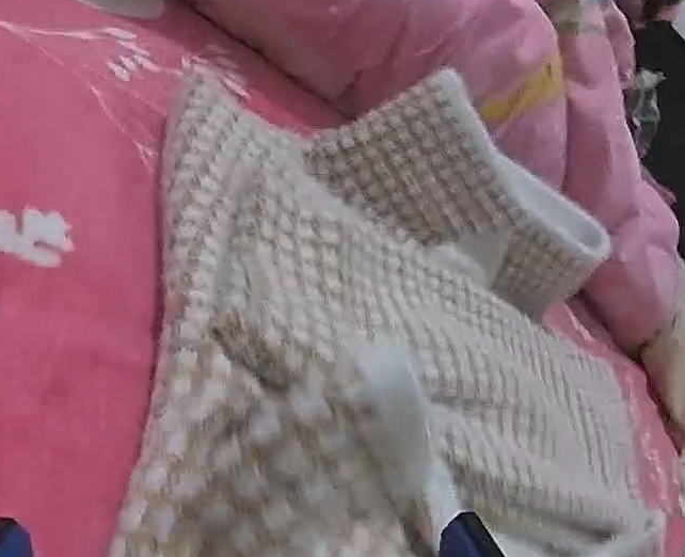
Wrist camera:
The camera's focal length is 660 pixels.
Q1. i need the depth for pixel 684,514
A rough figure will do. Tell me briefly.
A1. Depth: 65 centimetres.

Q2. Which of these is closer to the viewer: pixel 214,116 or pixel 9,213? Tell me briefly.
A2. The closer one is pixel 9,213.

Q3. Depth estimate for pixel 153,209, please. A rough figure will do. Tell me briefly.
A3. It's roughly 31 centimetres from the lens.

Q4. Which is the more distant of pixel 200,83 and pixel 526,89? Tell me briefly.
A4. Pixel 526,89.

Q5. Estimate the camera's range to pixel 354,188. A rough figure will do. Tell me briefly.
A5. About 41 centimetres from the camera.

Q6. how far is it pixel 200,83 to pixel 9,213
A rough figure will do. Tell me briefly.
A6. Around 16 centimetres.

